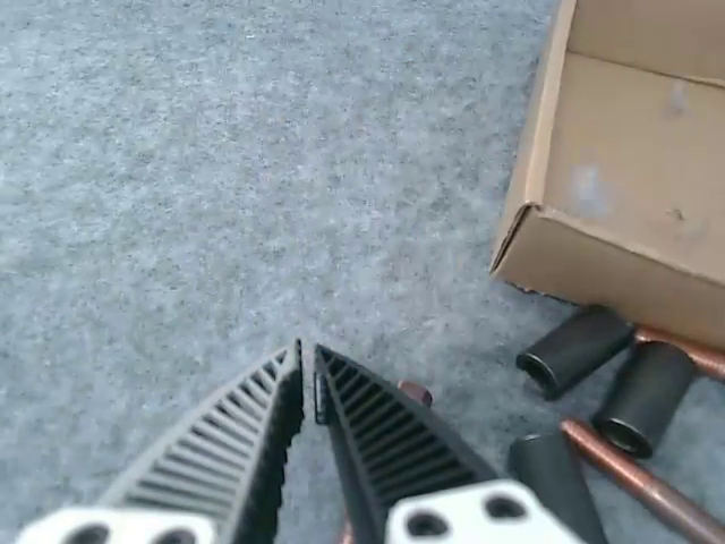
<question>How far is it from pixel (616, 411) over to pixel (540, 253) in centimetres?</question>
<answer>about 5.5 centimeters</answer>
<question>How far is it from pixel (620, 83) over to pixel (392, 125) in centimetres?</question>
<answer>about 12.6 centimeters</answer>
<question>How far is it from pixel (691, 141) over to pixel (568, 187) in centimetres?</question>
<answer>about 7.4 centimeters</answer>
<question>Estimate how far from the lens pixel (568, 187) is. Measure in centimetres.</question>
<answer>about 23.8 centimeters</answer>
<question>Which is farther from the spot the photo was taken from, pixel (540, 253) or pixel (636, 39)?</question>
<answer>pixel (636, 39)</answer>
